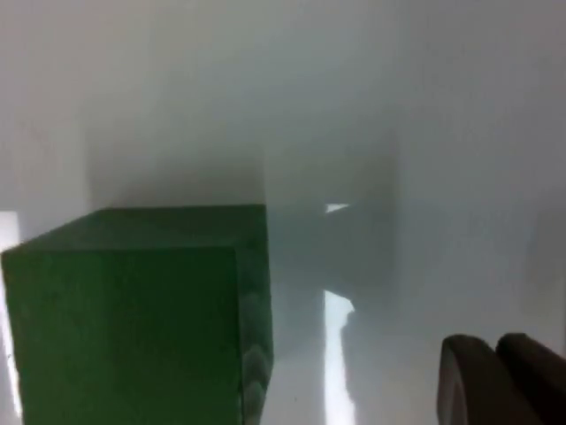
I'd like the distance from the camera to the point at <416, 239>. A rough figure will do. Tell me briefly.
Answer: Roughly 15 centimetres from the viewpoint.
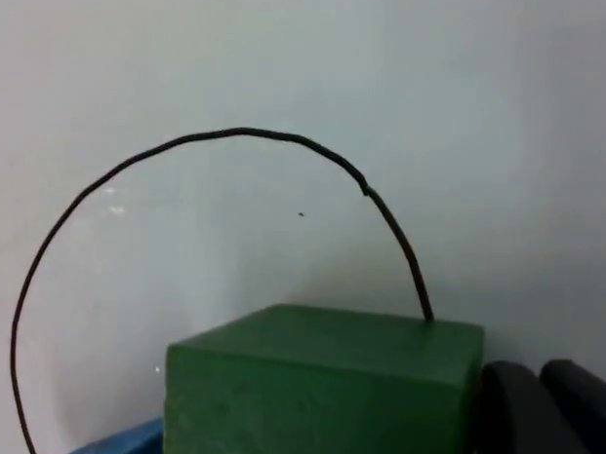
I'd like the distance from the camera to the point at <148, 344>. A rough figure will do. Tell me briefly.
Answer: Roughly 17 centimetres from the viewpoint.
